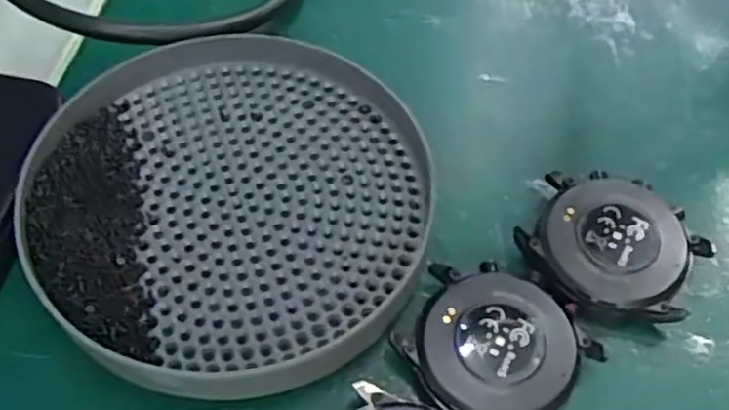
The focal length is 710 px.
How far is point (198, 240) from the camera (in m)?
0.204
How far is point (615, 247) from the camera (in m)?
0.205
